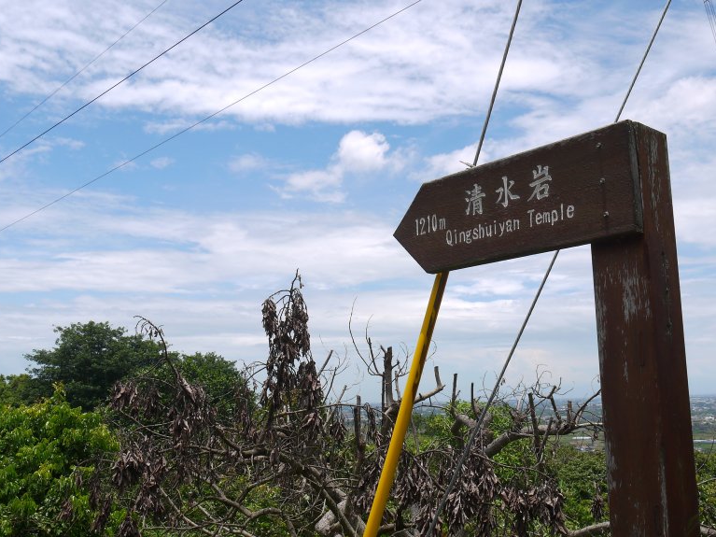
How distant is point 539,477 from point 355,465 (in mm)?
1792

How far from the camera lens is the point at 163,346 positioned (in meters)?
4.84

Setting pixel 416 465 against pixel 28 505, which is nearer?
pixel 416 465

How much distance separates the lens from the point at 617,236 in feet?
6.11

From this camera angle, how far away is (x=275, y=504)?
258 inches

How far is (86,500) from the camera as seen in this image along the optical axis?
6.94 metres

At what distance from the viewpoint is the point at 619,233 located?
1834mm

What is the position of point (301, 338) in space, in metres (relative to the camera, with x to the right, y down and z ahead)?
(-0.35, 0.44, 4.66)

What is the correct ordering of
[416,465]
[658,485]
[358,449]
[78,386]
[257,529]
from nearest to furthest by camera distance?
[658,485]
[416,465]
[358,449]
[257,529]
[78,386]

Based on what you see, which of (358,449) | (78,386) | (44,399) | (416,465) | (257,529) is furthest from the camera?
(78,386)

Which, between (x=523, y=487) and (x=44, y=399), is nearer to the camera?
(x=523, y=487)

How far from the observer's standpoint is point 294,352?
4.67 m

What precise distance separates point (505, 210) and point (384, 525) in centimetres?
343

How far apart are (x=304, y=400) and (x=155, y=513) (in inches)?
46.3

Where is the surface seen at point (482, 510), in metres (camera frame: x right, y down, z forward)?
(0.69, 1.33, 4.04)

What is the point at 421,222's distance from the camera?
2429 mm

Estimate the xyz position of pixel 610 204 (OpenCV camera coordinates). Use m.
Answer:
(0.65, -0.16, 1.87)

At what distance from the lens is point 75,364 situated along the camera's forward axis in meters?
28.8

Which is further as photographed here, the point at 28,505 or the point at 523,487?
the point at 28,505

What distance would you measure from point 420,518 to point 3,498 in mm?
6111

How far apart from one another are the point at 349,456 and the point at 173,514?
1.59 m

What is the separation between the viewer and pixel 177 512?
512cm

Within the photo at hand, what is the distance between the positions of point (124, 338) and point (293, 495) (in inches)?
1056
